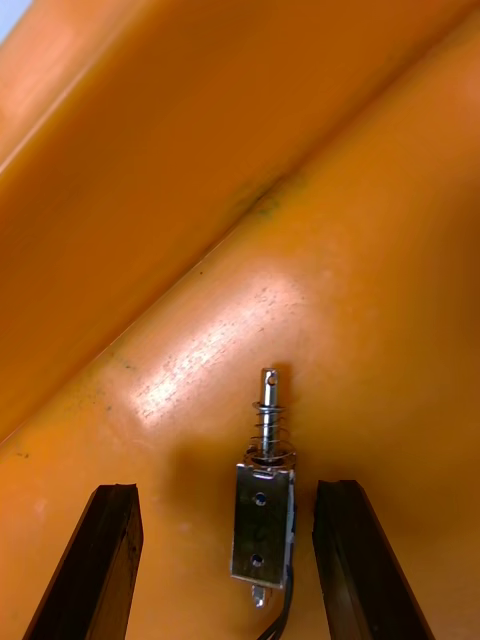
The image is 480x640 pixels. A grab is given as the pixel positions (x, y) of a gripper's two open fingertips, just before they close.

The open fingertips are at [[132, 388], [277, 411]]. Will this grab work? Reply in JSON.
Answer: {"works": false, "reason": "slips"}

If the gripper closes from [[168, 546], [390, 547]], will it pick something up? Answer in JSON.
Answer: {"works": true}

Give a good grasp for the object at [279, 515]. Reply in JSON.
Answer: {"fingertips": [[207, 456], [341, 483]]}

